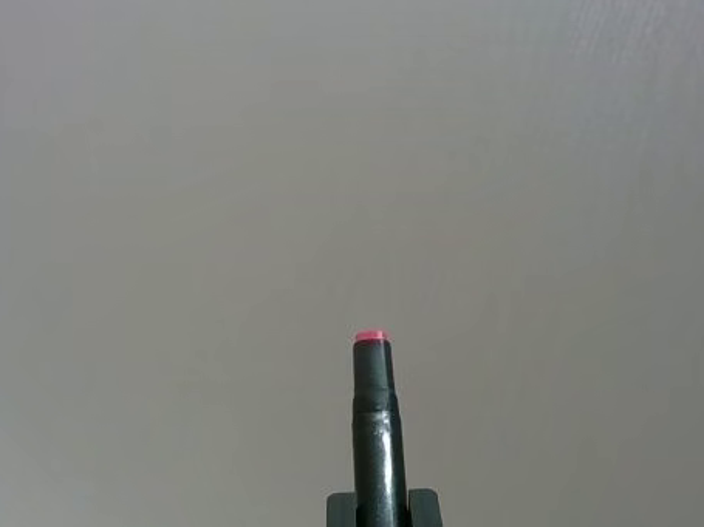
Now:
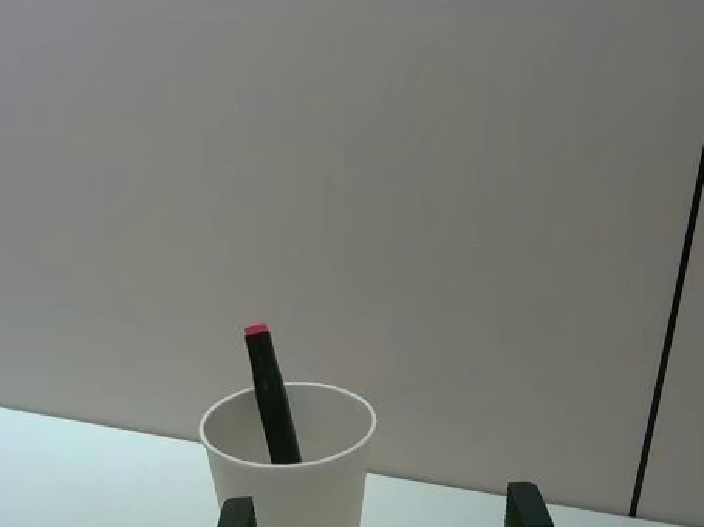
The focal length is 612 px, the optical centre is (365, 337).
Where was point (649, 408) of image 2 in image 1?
out of view
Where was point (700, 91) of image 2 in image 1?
out of view
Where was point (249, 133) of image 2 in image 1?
[399, 294]
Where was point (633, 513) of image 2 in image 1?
out of view
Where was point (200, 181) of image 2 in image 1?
[306, 333]
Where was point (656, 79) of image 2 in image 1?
out of view
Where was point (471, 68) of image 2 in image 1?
out of view
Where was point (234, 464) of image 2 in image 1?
out of view
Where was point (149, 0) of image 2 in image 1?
[328, 101]
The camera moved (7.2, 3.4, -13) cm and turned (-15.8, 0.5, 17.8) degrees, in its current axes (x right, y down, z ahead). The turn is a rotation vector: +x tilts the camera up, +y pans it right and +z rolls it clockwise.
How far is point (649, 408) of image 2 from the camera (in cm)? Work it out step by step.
Same point in image 1: out of view, so can't triangulate
Depth by eye: about 38.6 cm
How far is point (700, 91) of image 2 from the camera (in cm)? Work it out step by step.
Same point in image 1: out of view, so can't triangulate
Depth by eye: about 32.1 cm
